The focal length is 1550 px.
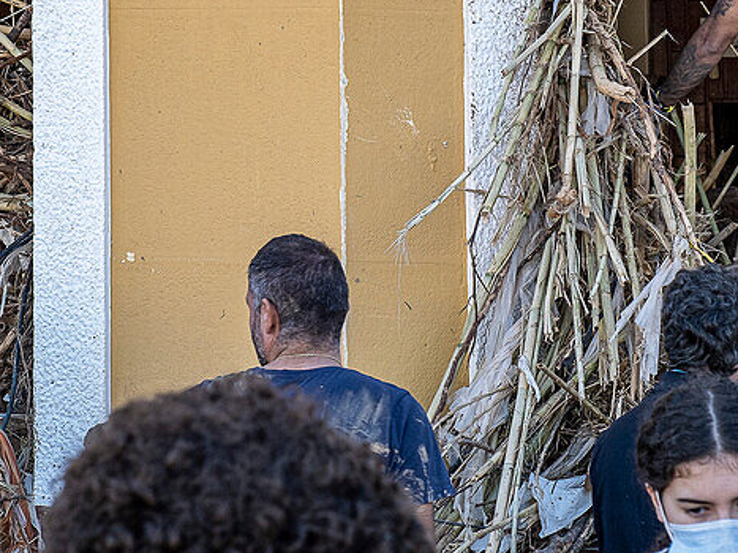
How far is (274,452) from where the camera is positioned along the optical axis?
54.4 inches

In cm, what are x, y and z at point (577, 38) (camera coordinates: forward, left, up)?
(424, -57, 65)

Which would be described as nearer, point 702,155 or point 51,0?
point 51,0

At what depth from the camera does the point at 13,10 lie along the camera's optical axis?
495 cm

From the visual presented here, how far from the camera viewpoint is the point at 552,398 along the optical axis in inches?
165

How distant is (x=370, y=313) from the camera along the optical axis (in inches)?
165

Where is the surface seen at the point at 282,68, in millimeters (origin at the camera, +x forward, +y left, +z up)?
(4133, 233, 558)

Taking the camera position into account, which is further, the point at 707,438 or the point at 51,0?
the point at 51,0

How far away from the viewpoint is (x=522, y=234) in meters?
4.28

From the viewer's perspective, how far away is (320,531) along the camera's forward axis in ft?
4.44

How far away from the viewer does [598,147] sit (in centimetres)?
431

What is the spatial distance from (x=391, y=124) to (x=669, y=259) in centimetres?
84

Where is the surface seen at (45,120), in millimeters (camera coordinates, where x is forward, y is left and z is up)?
(4210, 892, 428)

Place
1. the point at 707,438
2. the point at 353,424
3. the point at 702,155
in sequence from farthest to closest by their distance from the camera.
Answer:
the point at 702,155 > the point at 353,424 > the point at 707,438

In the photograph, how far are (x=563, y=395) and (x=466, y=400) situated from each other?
26cm

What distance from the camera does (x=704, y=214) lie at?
5492 millimetres

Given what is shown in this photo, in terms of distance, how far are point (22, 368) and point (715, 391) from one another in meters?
2.42

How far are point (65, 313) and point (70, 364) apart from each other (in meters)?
0.14

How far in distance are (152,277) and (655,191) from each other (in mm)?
1434

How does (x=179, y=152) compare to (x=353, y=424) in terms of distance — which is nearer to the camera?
(x=353, y=424)

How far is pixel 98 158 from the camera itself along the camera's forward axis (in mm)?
4156

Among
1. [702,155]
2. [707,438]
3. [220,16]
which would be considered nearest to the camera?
[707,438]

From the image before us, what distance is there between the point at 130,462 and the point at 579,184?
2.96 metres
